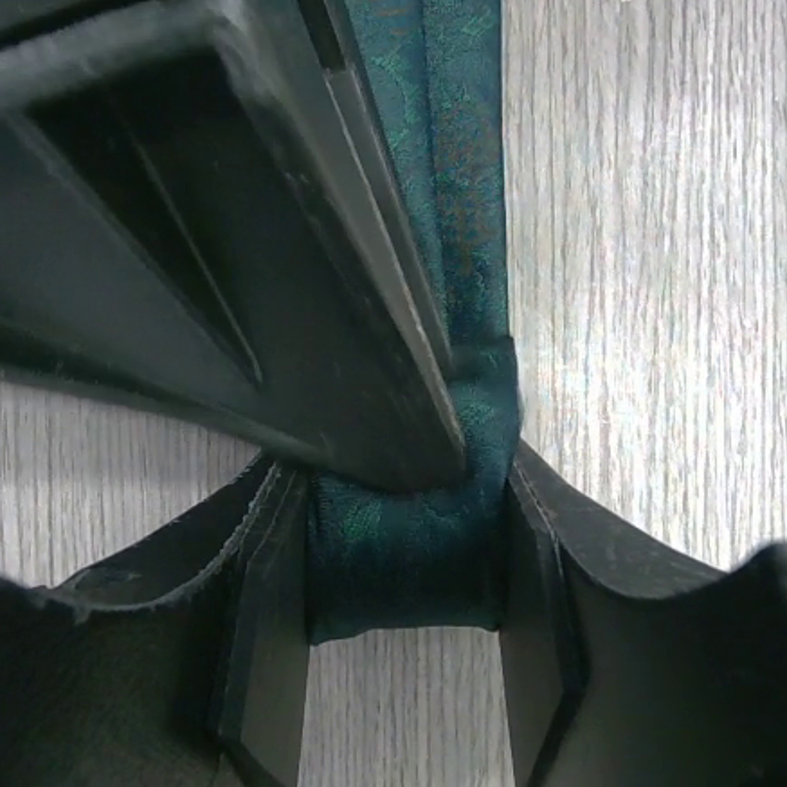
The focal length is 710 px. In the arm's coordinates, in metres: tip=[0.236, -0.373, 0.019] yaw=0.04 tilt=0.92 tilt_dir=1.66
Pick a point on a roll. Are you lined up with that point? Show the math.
Roll: pixel (402, 544)
Going straight down, the gripper lands at: (407, 443)
Error right in the picture: about 0.001 m
Error up in the picture: about -0.014 m
Picture right, in the arm's axes = (cos(yaw), sin(yaw)) = (cos(0.04), sin(0.04)) = (0.999, 0.040)
Picture up, in the arm's axes = (-sin(yaw), cos(yaw)) = (-0.040, 0.999)
Move = error right * picture right + error up * picture up = 0.001 * (0.999, 0.040) + (-0.014) * (-0.040, 0.999) = (0.002, -0.014) m
Target = tip + move = (0.236, -0.373) + (0.002, -0.014) = (0.238, -0.387) m
Distance to move = sqrt(0.002^2 + (-0.014)^2) = 0.014 m
Lined up (within 0.02 m)? 0.014 < 0.02, so yes
